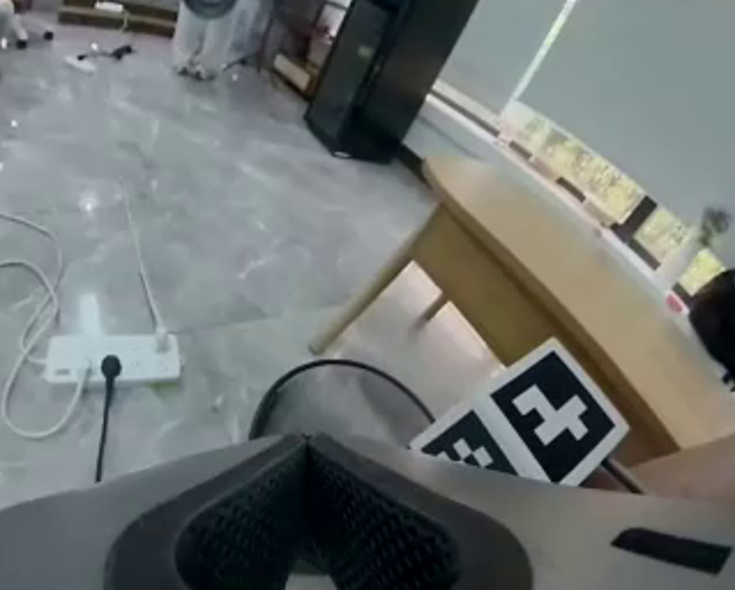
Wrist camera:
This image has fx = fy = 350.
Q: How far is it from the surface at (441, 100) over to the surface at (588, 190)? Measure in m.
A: 1.02 m
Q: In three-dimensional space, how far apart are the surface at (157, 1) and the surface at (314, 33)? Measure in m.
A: 1.50 m
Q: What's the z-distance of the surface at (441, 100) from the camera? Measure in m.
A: 2.00 m
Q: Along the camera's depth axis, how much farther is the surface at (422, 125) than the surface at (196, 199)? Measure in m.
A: 0.95 m
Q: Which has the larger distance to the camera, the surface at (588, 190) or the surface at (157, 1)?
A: The surface at (157, 1)
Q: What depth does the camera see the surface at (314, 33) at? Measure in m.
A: 2.20 m
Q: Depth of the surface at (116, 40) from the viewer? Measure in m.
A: 1.58 m
